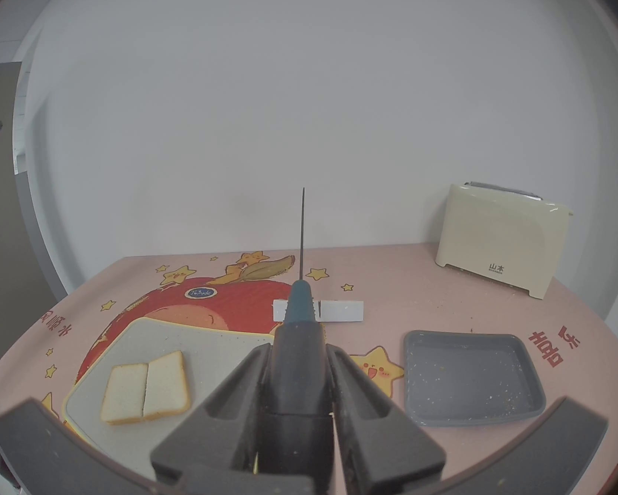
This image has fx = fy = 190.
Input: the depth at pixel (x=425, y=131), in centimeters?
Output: It's roughly 30.0cm from the lens.
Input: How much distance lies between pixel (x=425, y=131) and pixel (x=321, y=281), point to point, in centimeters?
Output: Roughly 33.7cm.
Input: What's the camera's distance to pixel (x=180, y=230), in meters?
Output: Pixel (x=180, y=230) sits about 0.406m away.
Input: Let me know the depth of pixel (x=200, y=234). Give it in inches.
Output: 16.2in.
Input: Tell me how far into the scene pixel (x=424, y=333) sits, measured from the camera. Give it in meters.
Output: Maybe 0.179m.
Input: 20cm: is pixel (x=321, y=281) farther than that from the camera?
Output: Yes
